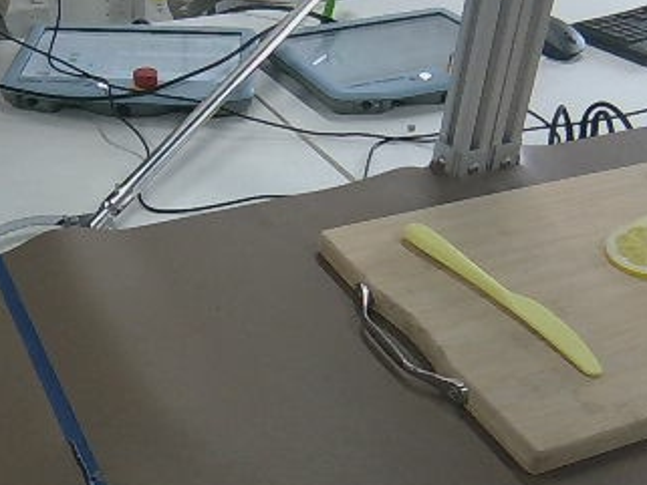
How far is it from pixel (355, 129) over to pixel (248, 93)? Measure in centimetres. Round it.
13 cm
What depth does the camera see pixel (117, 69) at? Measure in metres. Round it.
1.10 m
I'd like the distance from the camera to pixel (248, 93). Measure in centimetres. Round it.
109 cm
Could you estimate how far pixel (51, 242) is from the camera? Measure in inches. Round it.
25 in
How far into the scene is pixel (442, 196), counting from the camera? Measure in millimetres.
737 mm
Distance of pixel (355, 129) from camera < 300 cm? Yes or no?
Yes
